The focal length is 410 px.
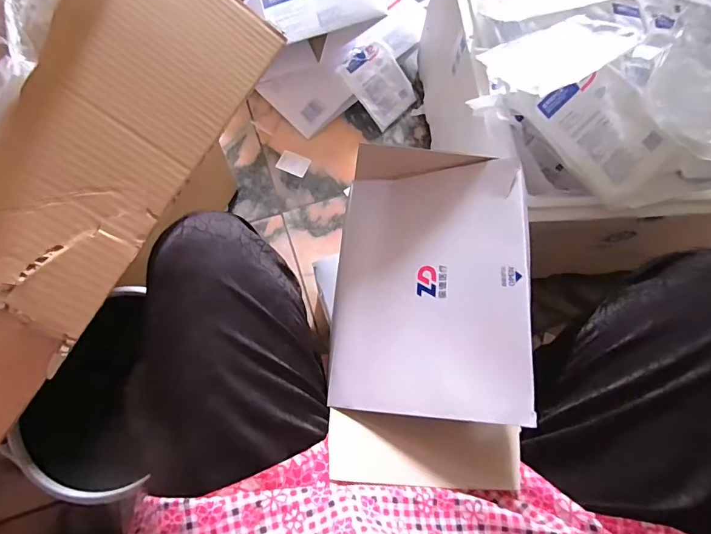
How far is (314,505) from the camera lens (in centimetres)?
31.7

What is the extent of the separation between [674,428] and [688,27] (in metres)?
0.520

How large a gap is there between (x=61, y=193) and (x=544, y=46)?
569mm

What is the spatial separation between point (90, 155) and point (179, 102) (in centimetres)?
9.3

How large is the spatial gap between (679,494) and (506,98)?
1.480ft

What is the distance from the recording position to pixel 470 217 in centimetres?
42.6

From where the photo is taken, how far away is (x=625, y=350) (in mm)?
386

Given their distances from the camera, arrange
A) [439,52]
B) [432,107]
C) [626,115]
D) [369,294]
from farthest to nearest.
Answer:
[432,107], [439,52], [626,115], [369,294]

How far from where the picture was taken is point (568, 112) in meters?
0.504

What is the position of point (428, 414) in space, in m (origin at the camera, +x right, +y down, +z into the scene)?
(0.066, 0.134, 0.383)

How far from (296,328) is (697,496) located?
0.338 metres

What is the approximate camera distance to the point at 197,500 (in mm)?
314

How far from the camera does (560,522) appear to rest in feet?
1.101

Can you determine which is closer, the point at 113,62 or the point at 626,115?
the point at 113,62

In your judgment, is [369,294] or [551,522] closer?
[551,522]

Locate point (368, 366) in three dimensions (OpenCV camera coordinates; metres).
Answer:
(0.013, 0.099, 0.419)

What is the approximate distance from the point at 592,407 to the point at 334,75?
802 mm

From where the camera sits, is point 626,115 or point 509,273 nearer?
point 509,273

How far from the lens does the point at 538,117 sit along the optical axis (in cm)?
50.9

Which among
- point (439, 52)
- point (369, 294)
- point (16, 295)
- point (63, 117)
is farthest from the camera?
point (439, 52)

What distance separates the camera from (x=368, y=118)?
952 millimetres

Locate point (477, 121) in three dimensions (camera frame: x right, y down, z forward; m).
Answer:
(0.182, -0.217, 0.613)

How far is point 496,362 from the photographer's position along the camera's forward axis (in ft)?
1.208
